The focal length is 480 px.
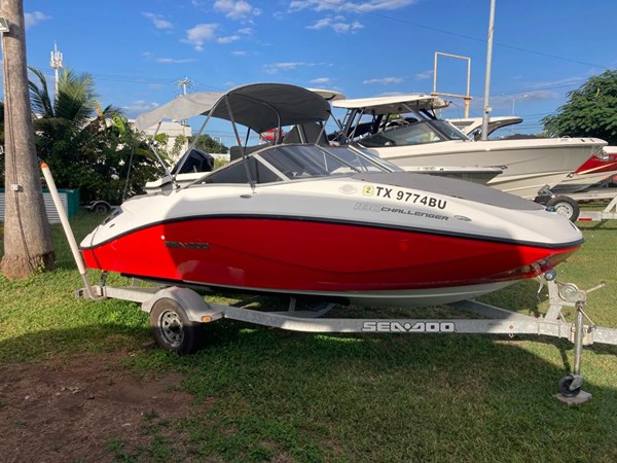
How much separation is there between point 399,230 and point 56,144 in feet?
43.2

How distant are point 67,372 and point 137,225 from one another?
4.25ft

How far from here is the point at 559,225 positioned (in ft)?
10.8

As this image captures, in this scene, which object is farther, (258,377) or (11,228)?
(11,228)

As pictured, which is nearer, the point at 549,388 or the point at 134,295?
the point at 549,388

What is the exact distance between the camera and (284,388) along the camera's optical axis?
3418mm

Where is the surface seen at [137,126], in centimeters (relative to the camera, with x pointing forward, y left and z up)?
(449, 159, 98)

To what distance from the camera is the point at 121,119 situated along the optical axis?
15773mm

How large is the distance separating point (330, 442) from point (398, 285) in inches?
45.6

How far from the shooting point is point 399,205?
327 cm

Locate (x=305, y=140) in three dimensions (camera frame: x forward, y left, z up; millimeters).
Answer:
(5434, 29, 1020)

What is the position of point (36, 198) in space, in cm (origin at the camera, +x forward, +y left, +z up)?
(621, 349, 43)

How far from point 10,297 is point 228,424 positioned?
3764 millimetres

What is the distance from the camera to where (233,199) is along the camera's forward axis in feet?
12.3

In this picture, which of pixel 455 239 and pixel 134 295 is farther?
pixel 134 295

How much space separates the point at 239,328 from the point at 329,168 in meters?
1.77

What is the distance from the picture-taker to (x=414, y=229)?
318 cm

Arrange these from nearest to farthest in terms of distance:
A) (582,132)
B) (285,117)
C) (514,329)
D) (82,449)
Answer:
1. (82,449)
2. (514,329)
3. (285,117)
4. (582,132)

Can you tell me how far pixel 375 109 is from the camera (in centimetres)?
962

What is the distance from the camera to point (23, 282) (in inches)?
234

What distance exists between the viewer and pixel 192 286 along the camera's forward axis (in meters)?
4.42

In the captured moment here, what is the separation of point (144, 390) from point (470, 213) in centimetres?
256

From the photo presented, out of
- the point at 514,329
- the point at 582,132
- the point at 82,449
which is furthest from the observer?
the point at 582,132
